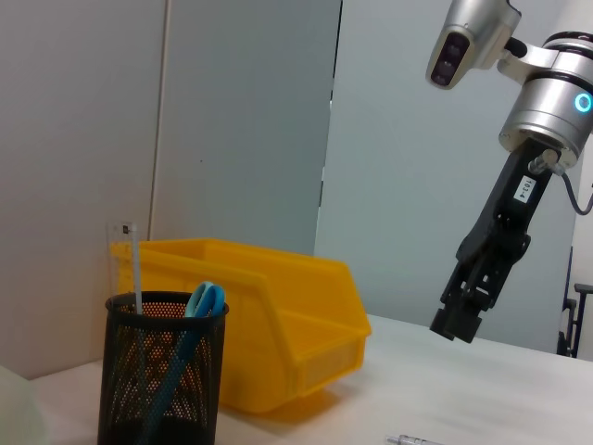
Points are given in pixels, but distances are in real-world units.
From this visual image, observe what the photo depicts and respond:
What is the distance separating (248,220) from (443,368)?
0.315 m

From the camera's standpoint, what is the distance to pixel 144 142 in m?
0.586

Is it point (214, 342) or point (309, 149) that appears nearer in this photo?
point (214, 342)

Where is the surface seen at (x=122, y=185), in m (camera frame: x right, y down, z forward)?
(-0.168, -0.039, 0.569)

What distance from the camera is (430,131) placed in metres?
0.907

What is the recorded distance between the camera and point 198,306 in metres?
0.399

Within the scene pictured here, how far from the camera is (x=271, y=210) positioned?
83.0 centimetres

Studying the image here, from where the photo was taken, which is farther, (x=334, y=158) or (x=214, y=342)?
(x=334, y=158)

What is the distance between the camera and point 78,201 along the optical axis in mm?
526

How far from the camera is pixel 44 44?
18.73 inches

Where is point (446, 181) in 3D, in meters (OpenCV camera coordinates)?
(0.249, -0.069, 0.904)

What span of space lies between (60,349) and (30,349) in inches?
1.28

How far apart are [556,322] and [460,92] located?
1.270 ft

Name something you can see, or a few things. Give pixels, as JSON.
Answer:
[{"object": "thin clear ruler", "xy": [136, 270]}]

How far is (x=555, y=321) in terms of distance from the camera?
881mm

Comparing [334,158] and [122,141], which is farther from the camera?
[334,158]

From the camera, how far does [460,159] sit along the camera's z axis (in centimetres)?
89.6

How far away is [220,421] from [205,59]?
40.1 centimetres
